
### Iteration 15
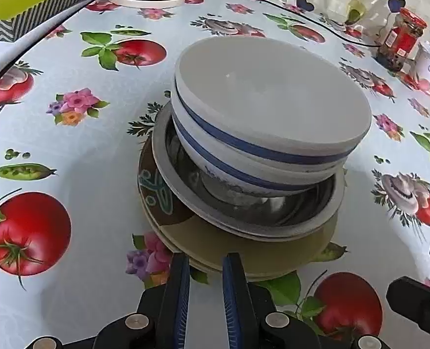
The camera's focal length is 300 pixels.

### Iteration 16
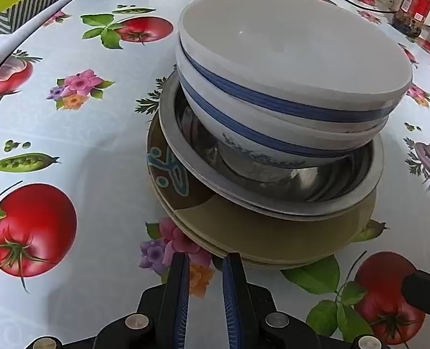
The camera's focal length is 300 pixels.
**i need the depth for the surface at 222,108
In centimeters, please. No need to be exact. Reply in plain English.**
About 11 cm from the camera.

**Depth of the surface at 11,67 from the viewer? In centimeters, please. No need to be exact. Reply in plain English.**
25 cm.

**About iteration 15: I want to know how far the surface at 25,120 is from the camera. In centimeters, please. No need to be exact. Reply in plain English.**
The depth is 24 cm.

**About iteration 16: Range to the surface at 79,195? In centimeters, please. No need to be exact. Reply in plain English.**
About 18 cm.

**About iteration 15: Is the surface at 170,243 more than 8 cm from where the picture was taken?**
yes

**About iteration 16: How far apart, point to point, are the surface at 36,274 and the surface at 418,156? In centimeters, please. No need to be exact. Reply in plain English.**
Just about 33 cm.

